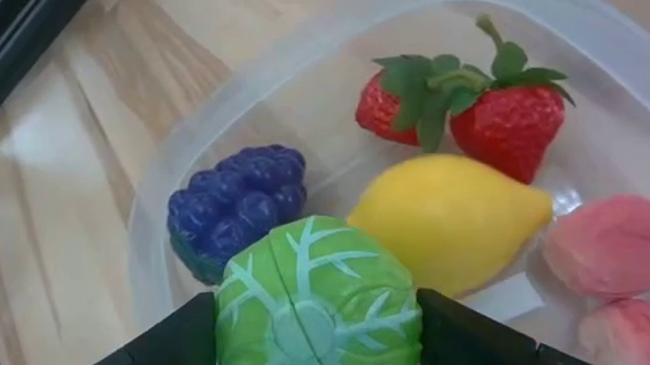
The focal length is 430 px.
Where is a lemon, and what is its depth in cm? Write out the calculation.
Pixel: (447, 212)
Opposite edges: (399, 164), (509, 263)
Size in the image = √((509 − 399)² + (263 − 164)²) = 148 px
Real size ≈ 4.4 cm
Depth = focal length × real size ÷ size in the image = 430 × 4.4 ÷ 148 = 12.8 cm
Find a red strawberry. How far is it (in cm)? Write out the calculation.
Pixel: (505, 128)
Opposite edges: (475, 103), (549, 142)
Size in the image = √((549 − 475)² + (142 − 103)²) = 84 px
Real size ≈ 2.6 cm
Depth = focal length × real size ÷ size in the image = 430 × 2.6 ÷ 84 = 13.3 cm
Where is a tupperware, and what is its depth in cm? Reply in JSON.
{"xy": [621, 148], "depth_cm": 13.9}
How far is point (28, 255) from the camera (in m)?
0.273
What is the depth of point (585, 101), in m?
0.147
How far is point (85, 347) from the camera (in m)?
0.232
